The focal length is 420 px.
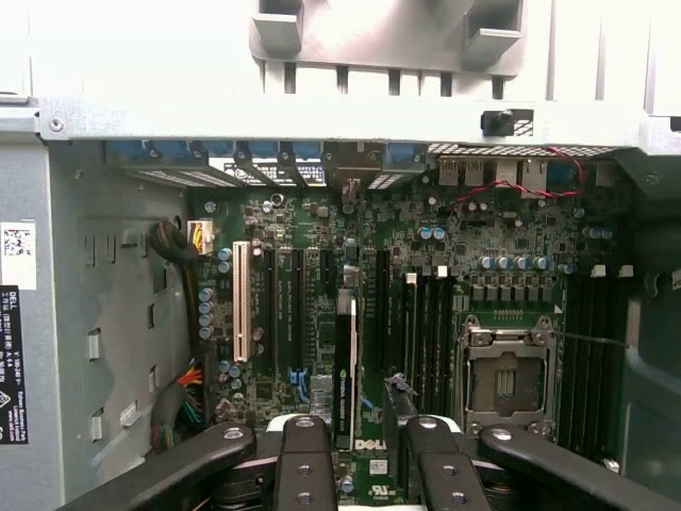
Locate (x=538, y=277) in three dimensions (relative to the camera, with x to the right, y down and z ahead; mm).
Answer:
(148, 13, 310)

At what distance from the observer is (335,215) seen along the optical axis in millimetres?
306

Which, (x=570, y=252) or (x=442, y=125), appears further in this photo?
(x=570, y=252)

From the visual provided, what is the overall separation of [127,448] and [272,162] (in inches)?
6.65

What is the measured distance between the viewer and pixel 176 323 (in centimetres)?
28.7

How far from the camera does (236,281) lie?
0.295m

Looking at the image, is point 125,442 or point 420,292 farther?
point 420,292

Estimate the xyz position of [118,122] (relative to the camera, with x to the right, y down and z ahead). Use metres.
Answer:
(-0.081, -0.051, 0.153)

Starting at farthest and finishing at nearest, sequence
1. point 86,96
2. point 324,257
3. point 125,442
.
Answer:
point 324,257 > point 125,442 > point 86,96

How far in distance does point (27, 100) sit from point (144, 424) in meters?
0.175

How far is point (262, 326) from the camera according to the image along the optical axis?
310 mm

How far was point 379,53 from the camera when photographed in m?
0.311

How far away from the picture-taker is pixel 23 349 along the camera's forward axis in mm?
163

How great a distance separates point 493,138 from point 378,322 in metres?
0.180

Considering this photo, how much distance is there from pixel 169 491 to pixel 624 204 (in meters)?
0.345

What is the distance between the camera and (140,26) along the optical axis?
0.308 m

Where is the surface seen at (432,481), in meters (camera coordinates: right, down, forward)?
(0.018, 0.042, 0.080)

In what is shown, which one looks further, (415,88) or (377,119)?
(415,88)

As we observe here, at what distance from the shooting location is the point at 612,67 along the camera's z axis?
0.319 meters

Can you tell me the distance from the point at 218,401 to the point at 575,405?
0.271 m

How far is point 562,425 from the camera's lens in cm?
31.9

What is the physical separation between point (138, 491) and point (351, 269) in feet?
0.574

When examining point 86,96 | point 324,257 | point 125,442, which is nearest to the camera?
point 86,96
